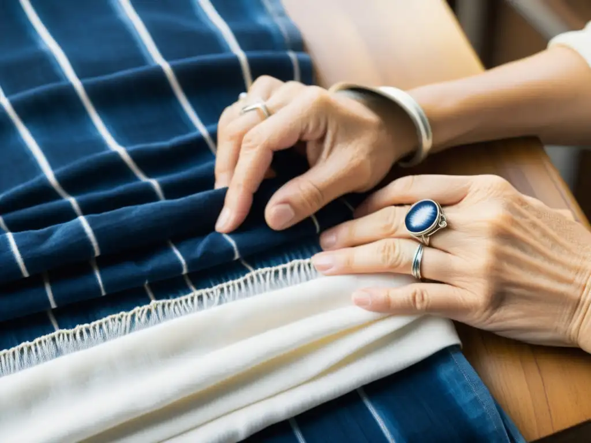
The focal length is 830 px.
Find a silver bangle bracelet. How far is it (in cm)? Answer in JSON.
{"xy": [408, 108], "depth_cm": 46.6}
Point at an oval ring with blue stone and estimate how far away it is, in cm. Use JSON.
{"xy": [425, 220], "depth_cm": 41.9}
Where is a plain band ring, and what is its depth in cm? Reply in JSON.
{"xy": [417, 262], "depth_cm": 41.5}
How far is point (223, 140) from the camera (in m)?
0.451
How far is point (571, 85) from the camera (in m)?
0.494
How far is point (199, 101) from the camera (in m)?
0.481
